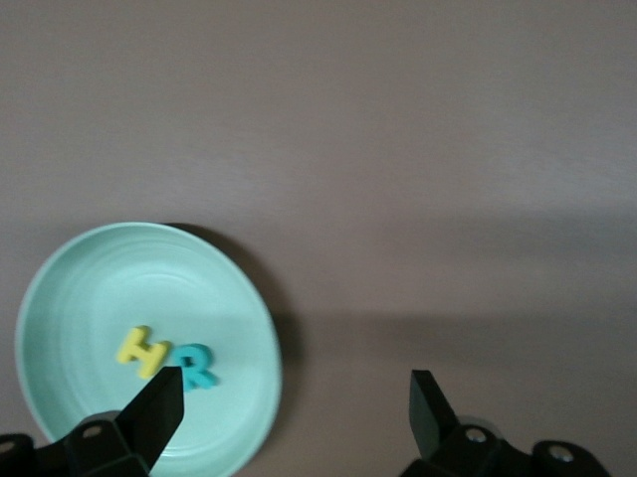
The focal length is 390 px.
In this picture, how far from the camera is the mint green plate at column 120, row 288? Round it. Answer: Its depth is about 12 inches.
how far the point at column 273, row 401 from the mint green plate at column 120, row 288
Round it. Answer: Around 6 inches.
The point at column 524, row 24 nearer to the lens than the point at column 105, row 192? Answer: Yes
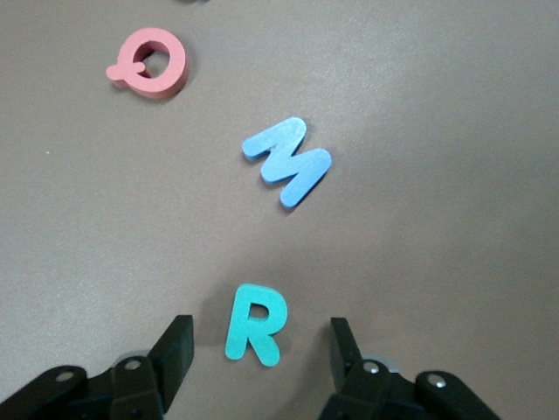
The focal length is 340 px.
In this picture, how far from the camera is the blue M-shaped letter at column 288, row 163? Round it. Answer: Its depth is about 6 inches.
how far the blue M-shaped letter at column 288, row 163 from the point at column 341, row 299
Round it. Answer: Around 3 inches.
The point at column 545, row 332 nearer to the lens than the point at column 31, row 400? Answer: No
